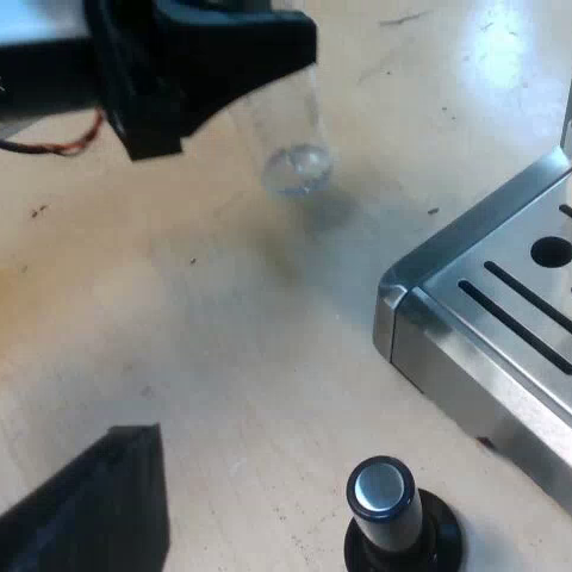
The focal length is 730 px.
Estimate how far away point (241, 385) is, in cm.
37.9
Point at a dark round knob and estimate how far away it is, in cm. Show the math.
Location: (383, 495)
Opposite edges: (354, 517), (419, 493)
Apparent size = √((419 - 354)² + (517 - 493)²) = 69 px
Physical size ≈ 2.4 cm
Depth = focal length × physical size / apparent size = 730 × 2.4 / 69 = 25.4 cm
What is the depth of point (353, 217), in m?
0.440
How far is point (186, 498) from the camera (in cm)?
34.5
